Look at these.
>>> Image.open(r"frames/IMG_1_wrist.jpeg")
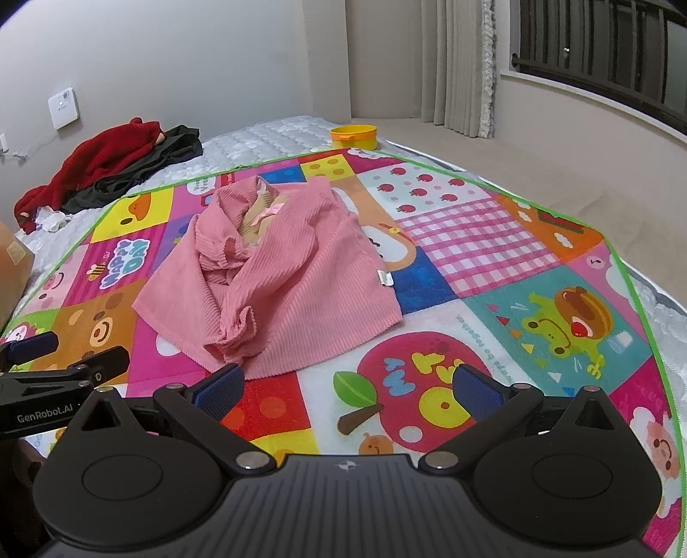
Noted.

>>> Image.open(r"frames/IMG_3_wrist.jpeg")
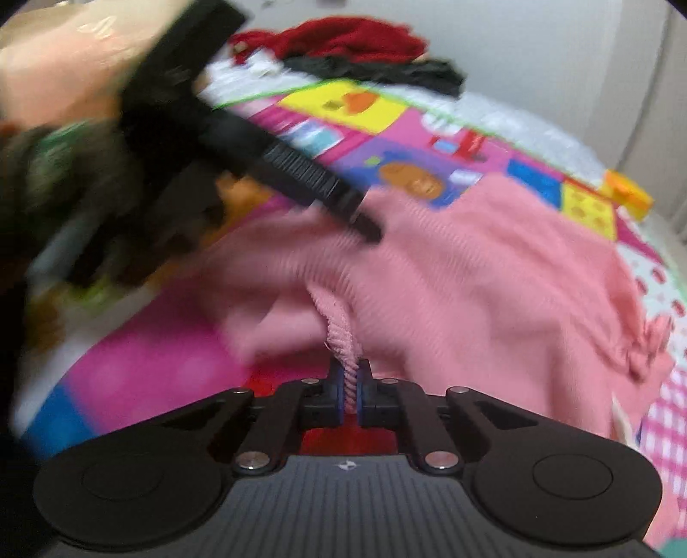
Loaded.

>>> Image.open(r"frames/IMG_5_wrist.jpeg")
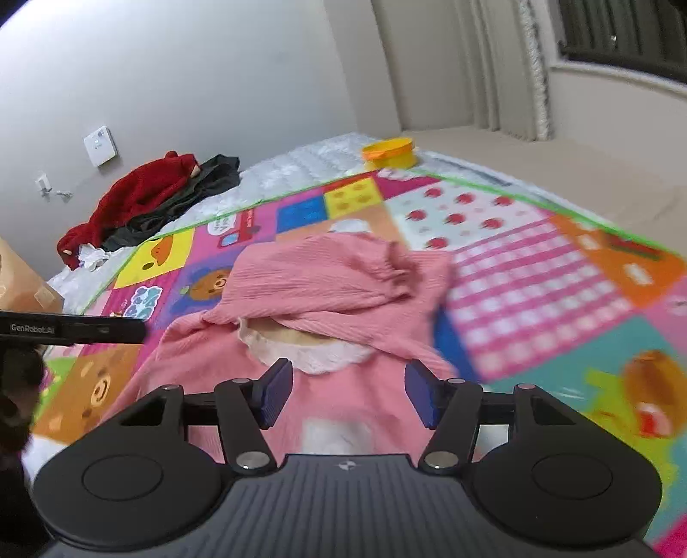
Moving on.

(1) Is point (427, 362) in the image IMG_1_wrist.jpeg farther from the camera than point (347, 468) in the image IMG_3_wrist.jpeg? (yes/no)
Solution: Yes
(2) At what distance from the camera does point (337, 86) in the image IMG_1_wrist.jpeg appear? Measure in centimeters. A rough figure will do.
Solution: 134 centimeters
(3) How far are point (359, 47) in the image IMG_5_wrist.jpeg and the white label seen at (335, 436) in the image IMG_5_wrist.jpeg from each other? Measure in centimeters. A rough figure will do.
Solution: 148 centimeters
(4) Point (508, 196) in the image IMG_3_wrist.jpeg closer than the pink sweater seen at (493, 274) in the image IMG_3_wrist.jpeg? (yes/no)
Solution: No
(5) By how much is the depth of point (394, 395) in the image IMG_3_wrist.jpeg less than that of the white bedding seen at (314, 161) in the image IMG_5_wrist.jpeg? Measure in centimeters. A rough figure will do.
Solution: 86 centimeters
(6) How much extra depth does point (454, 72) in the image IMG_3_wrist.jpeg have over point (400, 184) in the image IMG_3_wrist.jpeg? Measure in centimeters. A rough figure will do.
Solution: 46 centimeters
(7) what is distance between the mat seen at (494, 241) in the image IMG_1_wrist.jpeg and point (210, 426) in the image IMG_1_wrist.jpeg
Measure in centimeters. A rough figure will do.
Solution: 46 centimeters
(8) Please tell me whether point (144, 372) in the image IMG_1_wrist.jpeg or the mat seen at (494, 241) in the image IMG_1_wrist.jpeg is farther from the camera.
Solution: The mat seen at (494, 241) in the image IMG_1_wrist.jpeg
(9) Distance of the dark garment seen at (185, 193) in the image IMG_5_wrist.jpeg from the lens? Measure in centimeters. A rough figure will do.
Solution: 94 centimeters
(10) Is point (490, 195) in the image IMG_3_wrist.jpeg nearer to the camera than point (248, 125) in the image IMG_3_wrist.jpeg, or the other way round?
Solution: Point (248, 125) in the image IMG_3_wrist.jpeg
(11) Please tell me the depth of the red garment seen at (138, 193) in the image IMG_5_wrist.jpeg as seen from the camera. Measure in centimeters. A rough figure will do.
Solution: 91 centimeters
